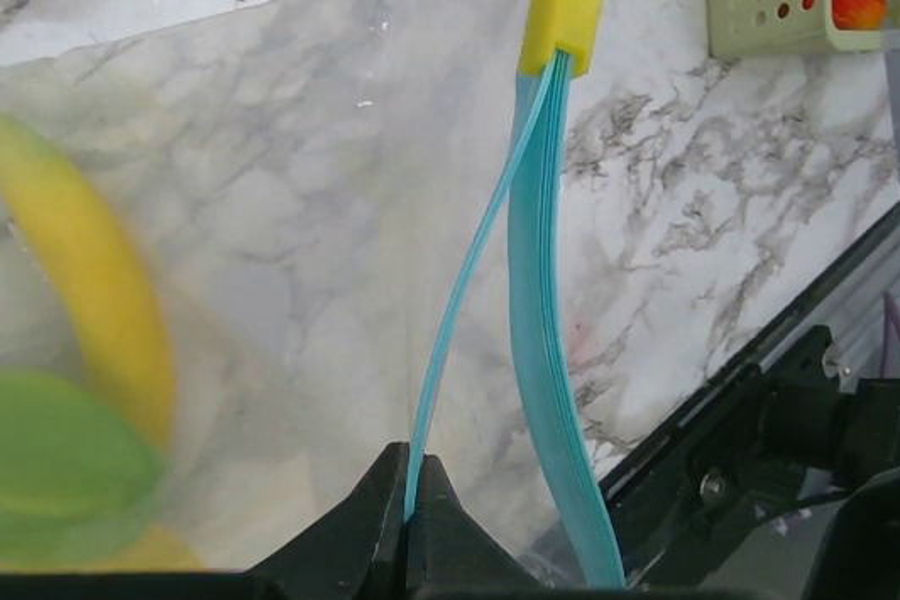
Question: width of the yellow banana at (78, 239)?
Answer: Roughly 0.035 m.

